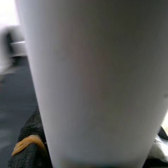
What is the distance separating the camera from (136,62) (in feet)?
0.103

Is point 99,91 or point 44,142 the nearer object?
point 99,91

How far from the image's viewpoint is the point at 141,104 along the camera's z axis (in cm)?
3.7

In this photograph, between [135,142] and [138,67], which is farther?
[135,142]

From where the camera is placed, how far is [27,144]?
5.6 centimetres

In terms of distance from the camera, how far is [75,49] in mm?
31

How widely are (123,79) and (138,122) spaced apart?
0.053 feet

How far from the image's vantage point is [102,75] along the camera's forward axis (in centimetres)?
3.3

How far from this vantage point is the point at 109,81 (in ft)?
0.109

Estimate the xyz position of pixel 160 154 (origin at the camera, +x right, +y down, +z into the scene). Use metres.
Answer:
(0.031, 0.029, 0.061)

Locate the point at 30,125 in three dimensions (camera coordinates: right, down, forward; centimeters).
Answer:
(-2.3, 1.8, 6.0)

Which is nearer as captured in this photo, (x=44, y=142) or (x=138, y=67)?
(x=138, y=67)

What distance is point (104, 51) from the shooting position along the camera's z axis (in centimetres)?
3.1

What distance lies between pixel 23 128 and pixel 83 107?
3.6cm

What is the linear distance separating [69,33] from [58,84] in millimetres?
13

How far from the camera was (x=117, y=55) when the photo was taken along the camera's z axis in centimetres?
3.1

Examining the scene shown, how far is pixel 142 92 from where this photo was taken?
0.116ft

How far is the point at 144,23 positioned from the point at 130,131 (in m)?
0.030

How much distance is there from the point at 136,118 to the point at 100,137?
13mm

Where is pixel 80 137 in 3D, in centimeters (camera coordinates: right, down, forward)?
(-0.1, 1.7, 4.6)
